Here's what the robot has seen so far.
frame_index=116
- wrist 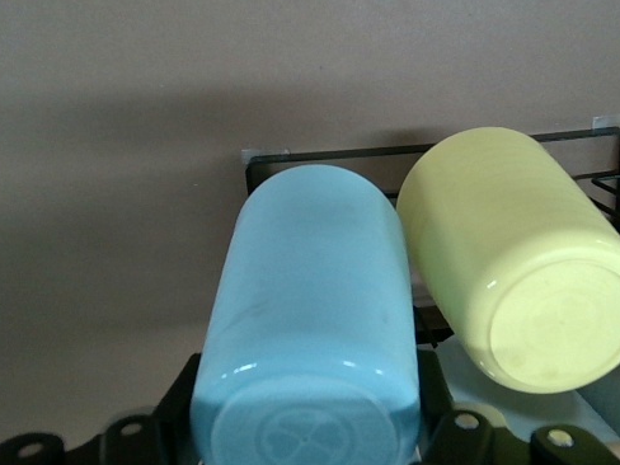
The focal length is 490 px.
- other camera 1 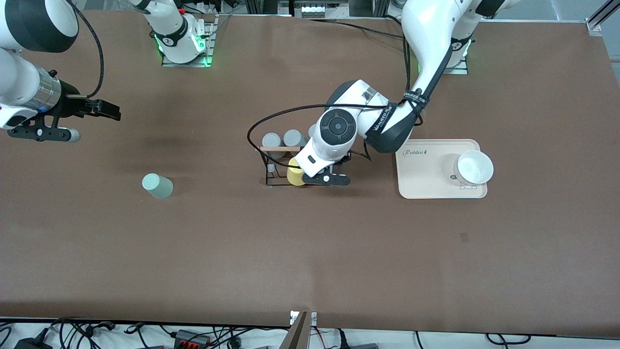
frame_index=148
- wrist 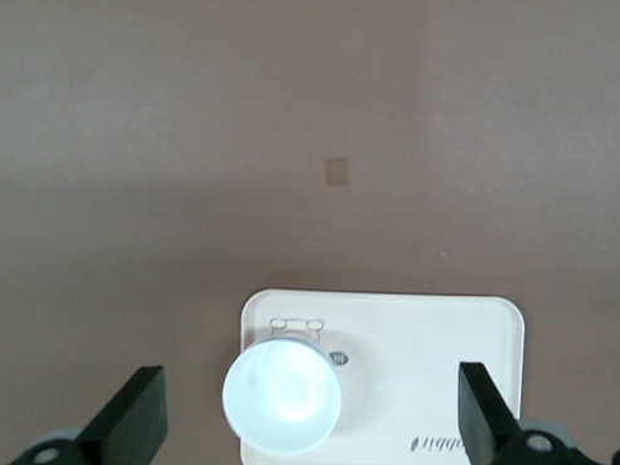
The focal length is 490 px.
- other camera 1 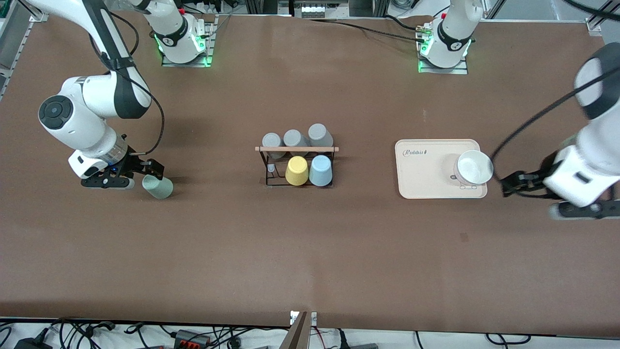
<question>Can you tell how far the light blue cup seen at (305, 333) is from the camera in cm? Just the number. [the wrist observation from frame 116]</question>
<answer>11.8</answer>
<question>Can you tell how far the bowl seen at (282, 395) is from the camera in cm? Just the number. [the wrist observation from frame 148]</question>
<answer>53.4</answer>
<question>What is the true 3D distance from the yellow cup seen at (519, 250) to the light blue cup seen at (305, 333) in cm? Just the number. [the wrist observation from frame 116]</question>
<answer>6.2</answer>
